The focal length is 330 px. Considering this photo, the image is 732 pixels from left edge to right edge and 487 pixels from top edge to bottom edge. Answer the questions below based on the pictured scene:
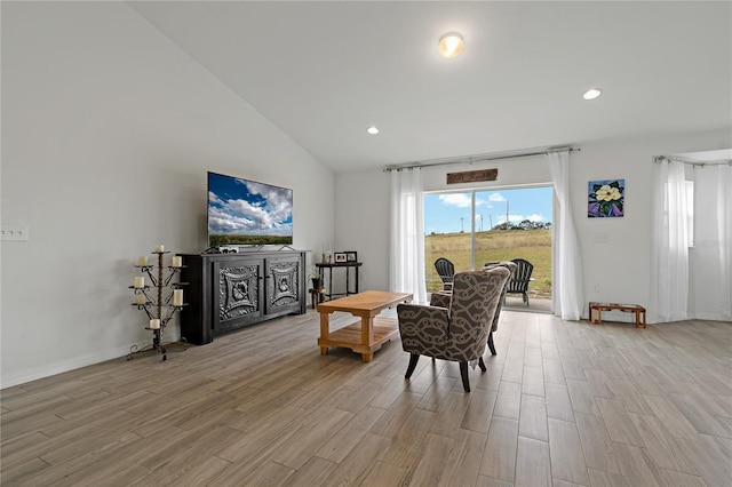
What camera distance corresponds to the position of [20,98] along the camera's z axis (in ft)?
8.46

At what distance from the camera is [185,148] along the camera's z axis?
3.85 meters

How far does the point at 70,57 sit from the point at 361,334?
357 centimetres

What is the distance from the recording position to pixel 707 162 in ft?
15.8

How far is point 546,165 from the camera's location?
4988mm

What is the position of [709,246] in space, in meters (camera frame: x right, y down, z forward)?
(5.05, 0.04, 4.82)

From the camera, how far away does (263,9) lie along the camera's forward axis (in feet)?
10.1

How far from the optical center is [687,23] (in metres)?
2.78

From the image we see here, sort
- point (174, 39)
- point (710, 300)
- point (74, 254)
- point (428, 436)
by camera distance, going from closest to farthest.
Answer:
point (428, 436)
point (74, 254)
point (174, 39)
point (710, 300)

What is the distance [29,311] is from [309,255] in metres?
3.66

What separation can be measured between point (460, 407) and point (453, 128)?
3693 mm

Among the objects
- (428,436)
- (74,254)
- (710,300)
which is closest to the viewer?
(428,436)

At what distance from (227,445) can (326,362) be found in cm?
131

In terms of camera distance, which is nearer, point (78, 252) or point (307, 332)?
point (78, 252)

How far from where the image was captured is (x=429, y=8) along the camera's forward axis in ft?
9.35

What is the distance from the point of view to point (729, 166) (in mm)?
4738

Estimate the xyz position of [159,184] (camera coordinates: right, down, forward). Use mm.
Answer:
(-2257, -644, 3590)

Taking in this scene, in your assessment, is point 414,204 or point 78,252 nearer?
point 78,252

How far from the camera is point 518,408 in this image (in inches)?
85.0

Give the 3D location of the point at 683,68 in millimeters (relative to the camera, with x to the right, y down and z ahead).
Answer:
(3126, -1729, 3234)

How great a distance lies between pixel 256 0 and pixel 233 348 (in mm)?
3365

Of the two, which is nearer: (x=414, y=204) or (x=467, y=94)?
(x=467, y=94)

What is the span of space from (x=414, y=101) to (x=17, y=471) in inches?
176
